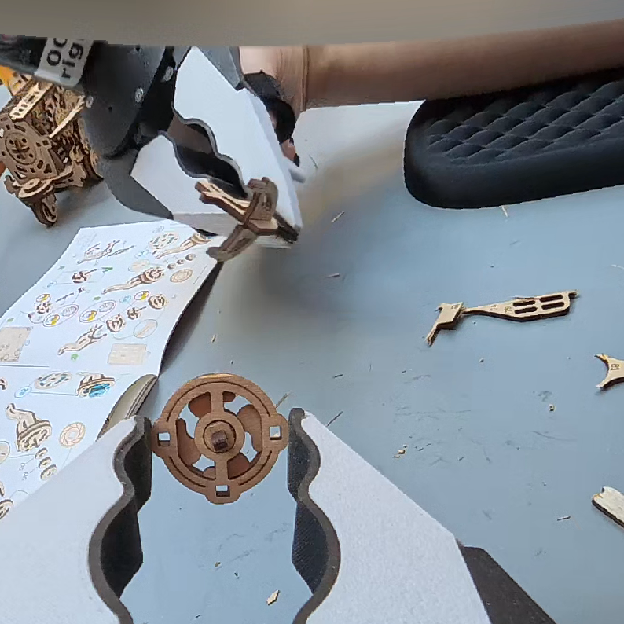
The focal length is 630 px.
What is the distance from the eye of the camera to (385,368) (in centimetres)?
30.7

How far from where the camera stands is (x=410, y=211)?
0.403m

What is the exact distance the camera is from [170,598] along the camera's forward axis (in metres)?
0.230

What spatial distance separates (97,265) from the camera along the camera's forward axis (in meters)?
0.448

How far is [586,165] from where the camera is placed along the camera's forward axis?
0.370m

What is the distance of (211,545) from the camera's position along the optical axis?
247mm

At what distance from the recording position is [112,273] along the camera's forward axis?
428 millimetres
